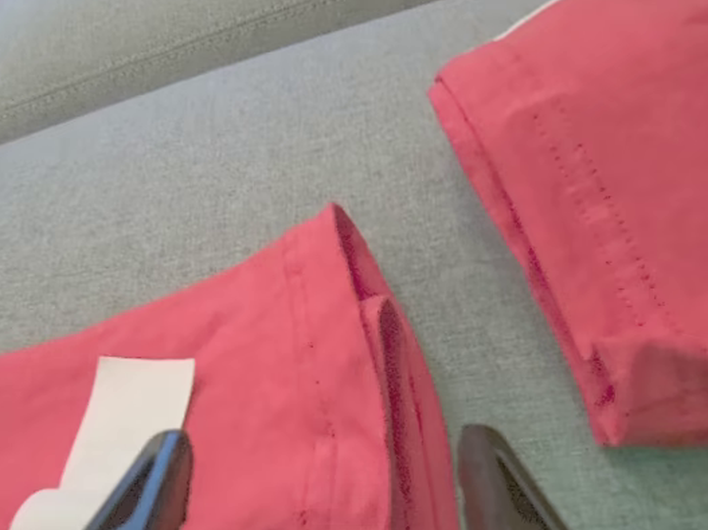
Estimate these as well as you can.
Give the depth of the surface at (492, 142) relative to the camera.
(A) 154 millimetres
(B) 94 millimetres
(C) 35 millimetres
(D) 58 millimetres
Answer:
A
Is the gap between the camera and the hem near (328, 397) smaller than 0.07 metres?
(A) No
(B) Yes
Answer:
A
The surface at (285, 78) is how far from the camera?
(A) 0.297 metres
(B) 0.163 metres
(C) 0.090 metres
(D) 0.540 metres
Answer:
A
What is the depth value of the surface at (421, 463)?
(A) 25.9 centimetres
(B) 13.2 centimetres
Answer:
B
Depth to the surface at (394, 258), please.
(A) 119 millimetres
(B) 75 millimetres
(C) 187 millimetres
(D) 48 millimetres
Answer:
C
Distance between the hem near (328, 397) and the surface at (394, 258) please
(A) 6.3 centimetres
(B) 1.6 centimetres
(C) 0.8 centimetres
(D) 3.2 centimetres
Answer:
A
